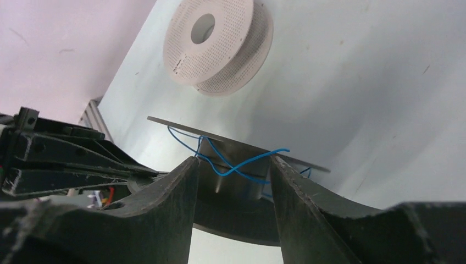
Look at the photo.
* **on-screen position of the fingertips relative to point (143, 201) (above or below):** above
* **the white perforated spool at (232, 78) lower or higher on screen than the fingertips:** higher
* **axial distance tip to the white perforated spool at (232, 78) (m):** 0.26
